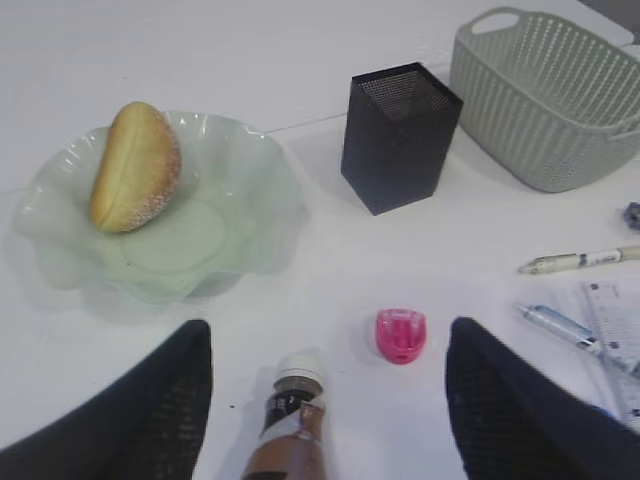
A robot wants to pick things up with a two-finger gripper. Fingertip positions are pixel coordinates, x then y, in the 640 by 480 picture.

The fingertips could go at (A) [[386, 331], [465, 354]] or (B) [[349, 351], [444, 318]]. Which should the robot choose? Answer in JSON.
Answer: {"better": "B", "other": "finger_hits_object"}

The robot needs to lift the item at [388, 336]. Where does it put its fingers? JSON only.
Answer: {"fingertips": [[360, 325], [436, 354]]}

